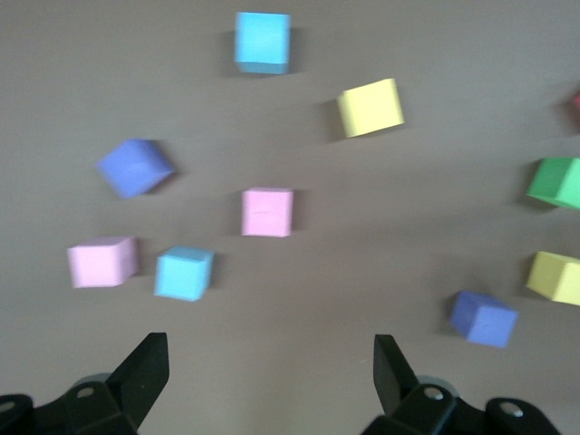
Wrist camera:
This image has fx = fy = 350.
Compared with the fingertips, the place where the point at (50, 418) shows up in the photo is lower.
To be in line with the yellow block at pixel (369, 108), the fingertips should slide 11 centimetres to the right.
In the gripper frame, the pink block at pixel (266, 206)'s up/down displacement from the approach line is 5 centimetres up.
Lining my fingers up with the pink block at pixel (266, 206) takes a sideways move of 3 centimetres to the left.
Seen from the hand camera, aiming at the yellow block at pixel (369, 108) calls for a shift up.
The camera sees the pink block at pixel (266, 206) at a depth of 49 centimetres.
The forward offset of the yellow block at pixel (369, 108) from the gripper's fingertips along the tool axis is 32 centimetres.
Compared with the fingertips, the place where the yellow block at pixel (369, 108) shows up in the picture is higher.
